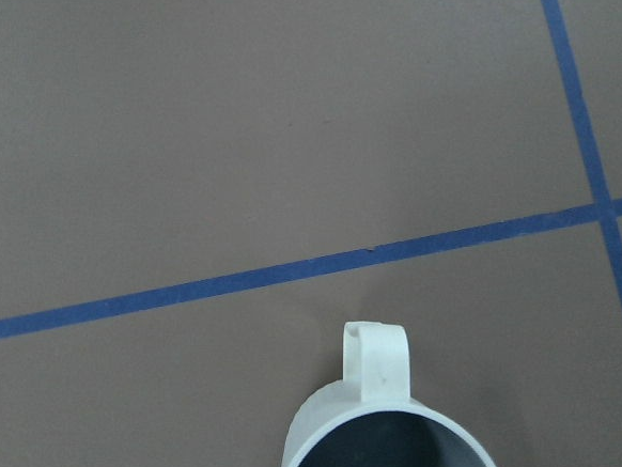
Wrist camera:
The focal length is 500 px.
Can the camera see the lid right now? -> Nope
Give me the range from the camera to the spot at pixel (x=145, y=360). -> Approx. 262 millimetres
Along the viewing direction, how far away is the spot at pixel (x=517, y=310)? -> Approx. 272 millimetres
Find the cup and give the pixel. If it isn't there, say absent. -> (x=387, y=447)
